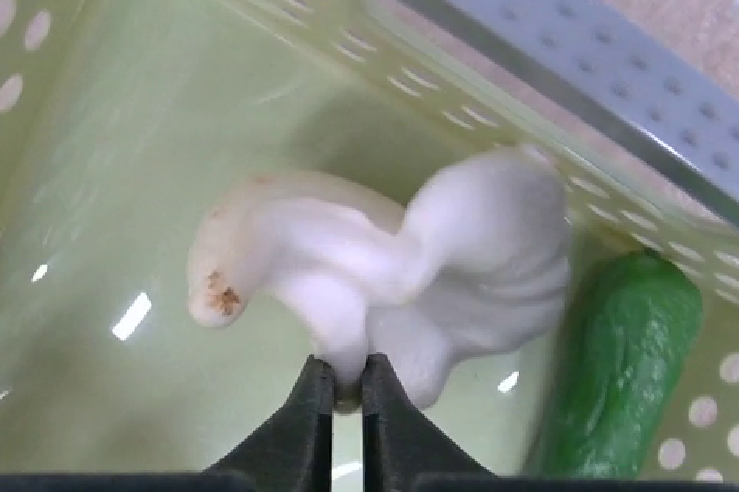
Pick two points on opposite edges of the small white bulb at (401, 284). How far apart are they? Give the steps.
Physical span ≈ 9.5 cm
Edge pixels: (188, 308), (569, 266)
Apparent span = √((569 - 188)² + (308 - 266)²) = 383 px
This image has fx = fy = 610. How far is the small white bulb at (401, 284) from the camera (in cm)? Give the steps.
Depth = focal length × physical span / apparent span = 610 × 9.5 / 383 = 15.1 cm
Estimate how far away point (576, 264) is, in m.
0.175
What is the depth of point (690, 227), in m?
0.122
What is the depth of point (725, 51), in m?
0.164
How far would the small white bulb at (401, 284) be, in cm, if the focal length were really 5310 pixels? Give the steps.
Depth = focal length × physical span / apparent span = 5310 × 9.5 / 383 = 131.7 cm
